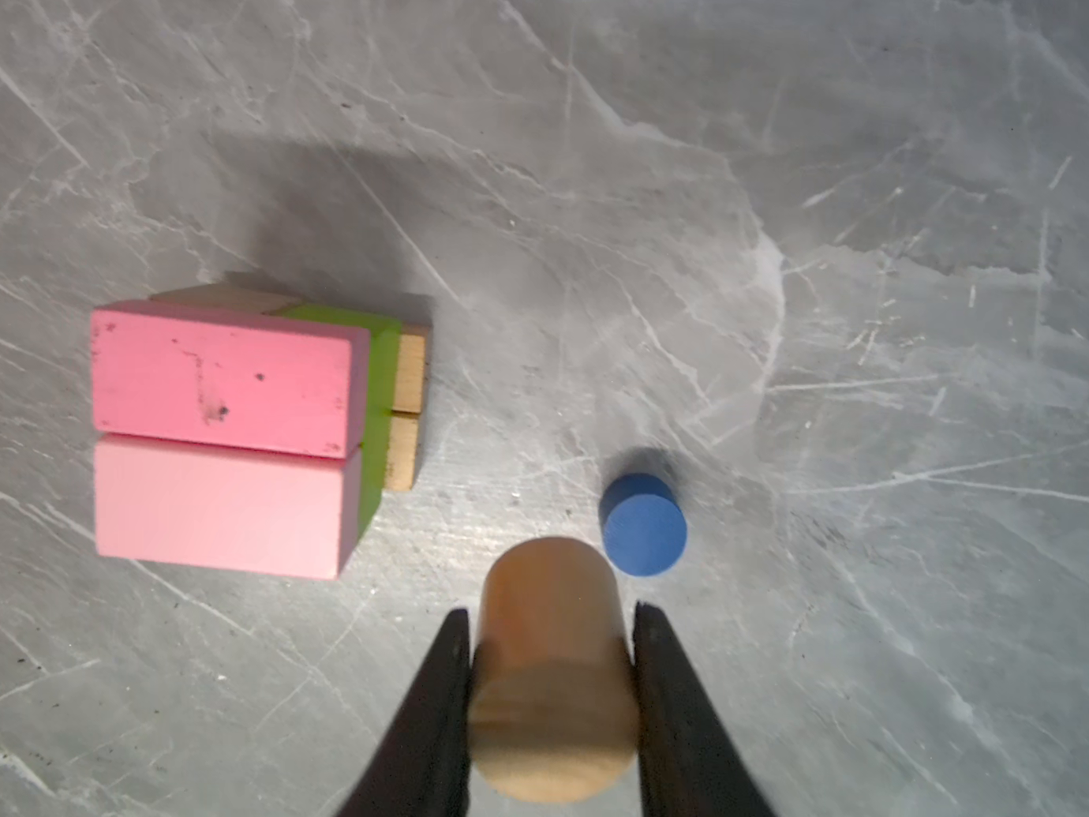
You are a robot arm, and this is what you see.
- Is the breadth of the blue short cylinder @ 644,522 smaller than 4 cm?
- Yes.
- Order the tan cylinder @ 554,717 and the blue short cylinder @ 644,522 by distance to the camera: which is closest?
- The tan cylinder.
